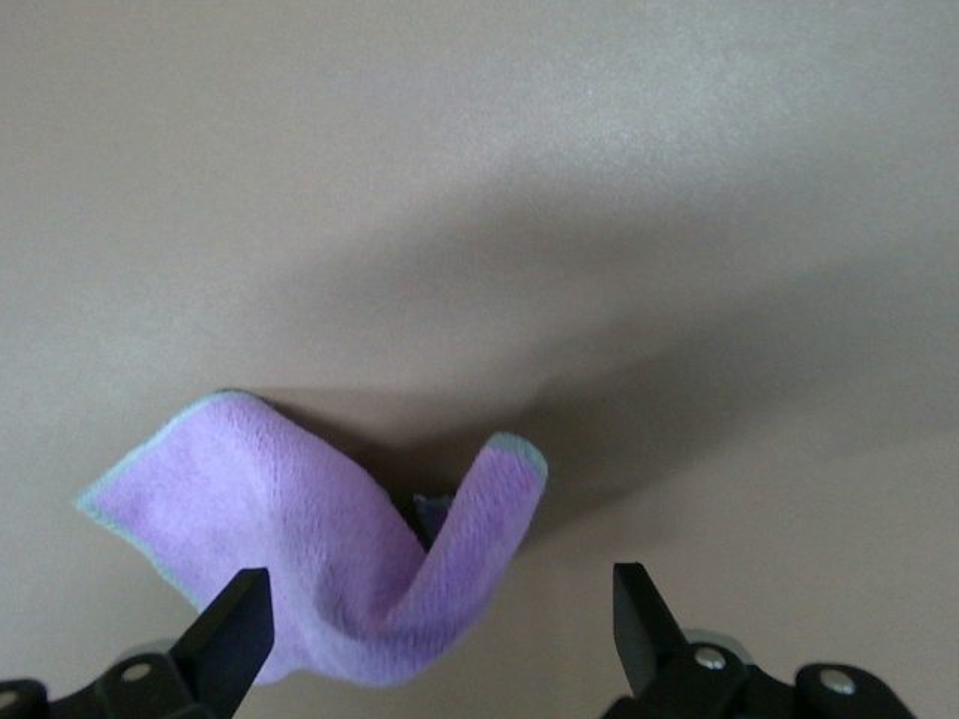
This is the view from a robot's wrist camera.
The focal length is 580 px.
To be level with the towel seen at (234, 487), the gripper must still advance 7.5 centimeters.
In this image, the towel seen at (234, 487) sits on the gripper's left.
